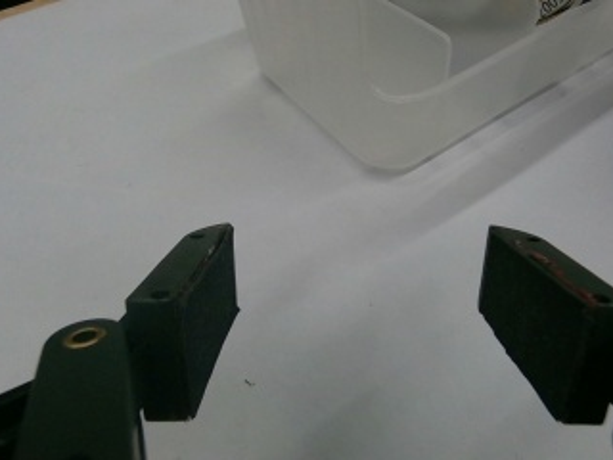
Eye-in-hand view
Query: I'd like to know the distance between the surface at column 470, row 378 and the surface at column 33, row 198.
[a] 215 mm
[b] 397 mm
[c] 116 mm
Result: a
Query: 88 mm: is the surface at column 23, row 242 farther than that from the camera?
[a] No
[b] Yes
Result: b
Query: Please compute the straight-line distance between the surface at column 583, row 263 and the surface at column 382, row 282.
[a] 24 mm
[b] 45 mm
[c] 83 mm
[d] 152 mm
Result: c
